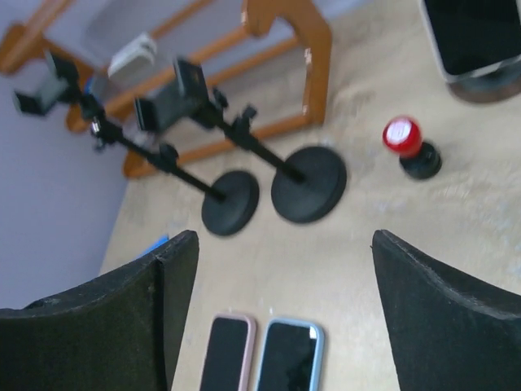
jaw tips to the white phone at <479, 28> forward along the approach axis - 0.23 metres.
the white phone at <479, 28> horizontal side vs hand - Right.
